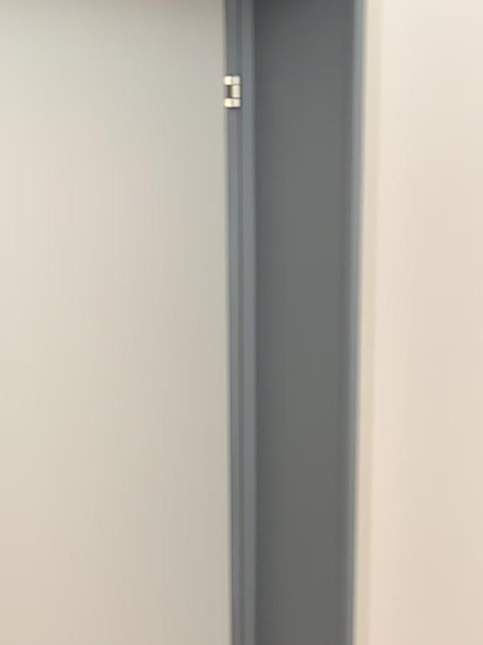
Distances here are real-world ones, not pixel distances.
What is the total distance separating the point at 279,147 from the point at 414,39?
1.39 ft

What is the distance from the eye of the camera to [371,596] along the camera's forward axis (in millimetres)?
2947

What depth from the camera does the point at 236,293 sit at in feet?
9.93

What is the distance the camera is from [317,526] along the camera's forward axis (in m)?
2.94

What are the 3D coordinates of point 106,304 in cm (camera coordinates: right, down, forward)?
(-32, -4, 282)

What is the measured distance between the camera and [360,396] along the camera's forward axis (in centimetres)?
284

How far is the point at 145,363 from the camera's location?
115 inches

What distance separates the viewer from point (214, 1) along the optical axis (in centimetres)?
292

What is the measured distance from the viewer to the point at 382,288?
9.40ft

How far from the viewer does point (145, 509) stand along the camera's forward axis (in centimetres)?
295

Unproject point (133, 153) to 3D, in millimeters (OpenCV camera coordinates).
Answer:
(-257, -405, 2833)

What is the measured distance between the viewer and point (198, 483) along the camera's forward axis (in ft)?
10.0

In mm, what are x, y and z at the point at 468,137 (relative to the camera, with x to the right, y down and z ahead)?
(598, -487, 3022)
